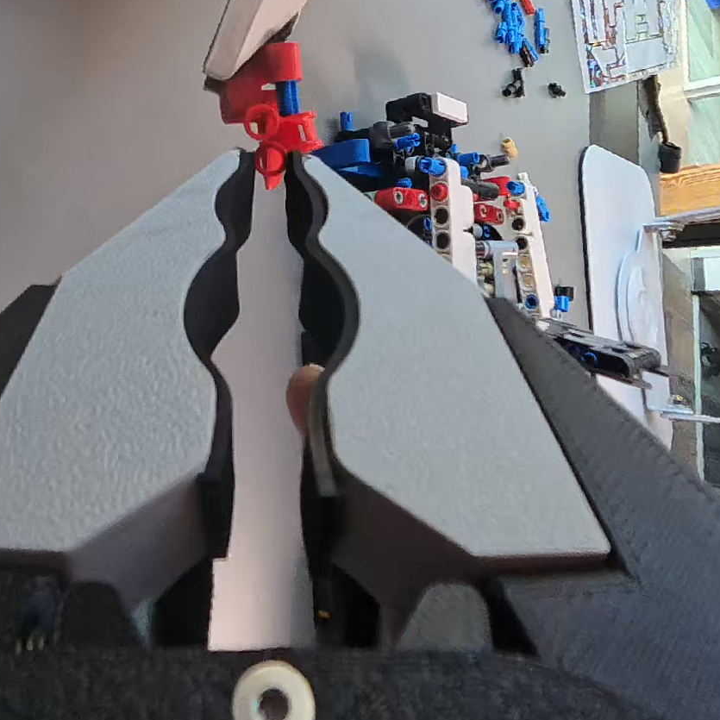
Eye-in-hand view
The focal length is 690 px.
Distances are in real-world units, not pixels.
range the point at (577, 383) to the point at (510, 127)	12.7 inches
line length the point at (694, 84) to the point at (117, 192)	171.2 inches
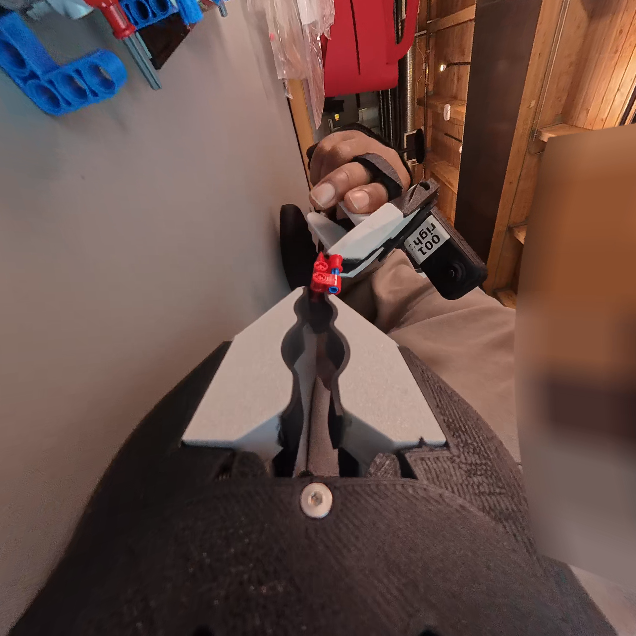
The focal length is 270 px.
range the point at (397, 397) to the point at (79, 623)	2.8 inches
line length the point at (120, 398) to the point at (68, 271)	1.5 inches
